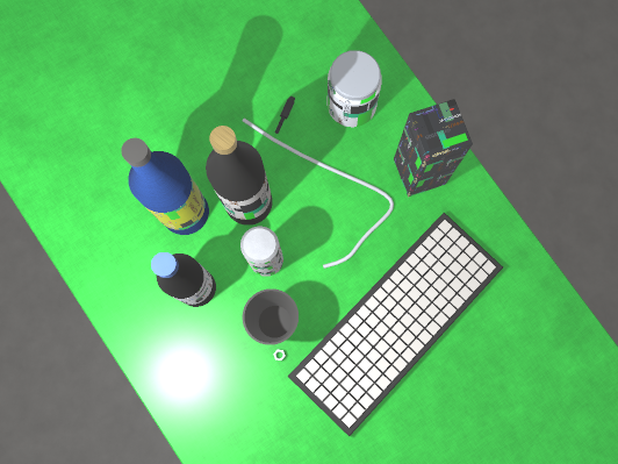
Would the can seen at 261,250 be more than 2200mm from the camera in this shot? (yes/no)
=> No
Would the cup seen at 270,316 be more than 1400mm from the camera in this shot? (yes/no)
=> No
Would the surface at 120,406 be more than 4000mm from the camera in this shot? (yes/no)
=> No
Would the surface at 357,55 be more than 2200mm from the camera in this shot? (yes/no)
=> No
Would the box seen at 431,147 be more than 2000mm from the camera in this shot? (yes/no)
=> No
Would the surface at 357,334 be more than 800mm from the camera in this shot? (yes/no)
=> Yes
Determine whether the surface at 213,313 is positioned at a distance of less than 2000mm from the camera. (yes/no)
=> Yes
